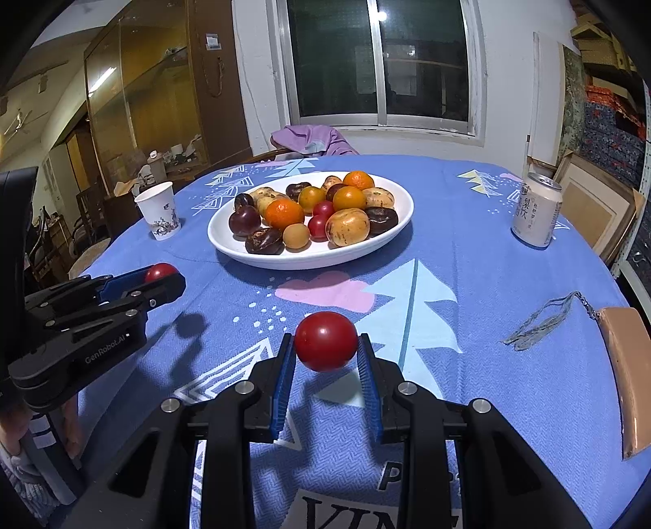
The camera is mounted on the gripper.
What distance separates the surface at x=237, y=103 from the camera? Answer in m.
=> 1.147 m.
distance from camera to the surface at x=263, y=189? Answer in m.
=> 0.351 m.
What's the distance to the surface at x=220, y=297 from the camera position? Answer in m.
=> 0.235 m.
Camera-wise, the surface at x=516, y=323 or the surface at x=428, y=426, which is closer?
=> The surface at x=428, y=426.
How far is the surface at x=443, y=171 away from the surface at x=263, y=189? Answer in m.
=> 0.381 m.
